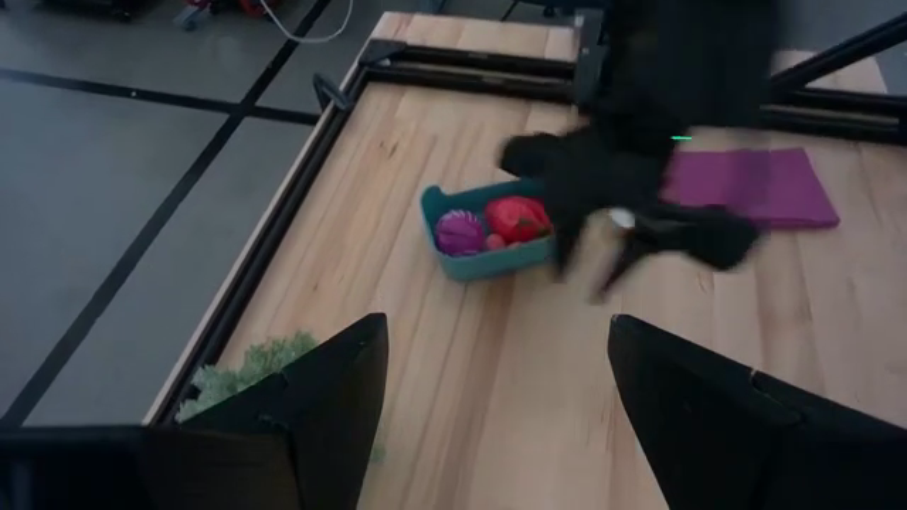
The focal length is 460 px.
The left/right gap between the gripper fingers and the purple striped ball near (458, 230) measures 10 millimetres to the left.
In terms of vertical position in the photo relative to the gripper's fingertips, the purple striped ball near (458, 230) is further up.
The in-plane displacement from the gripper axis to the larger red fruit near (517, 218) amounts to 53 millimetres to the right and 69 millimetres down.
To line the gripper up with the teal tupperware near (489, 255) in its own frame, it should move 21 millimetres to the right and 94 millimetres down.
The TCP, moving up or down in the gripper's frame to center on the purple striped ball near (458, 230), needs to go 78 millimetres down.
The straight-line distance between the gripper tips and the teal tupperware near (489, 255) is 339 millimetres.
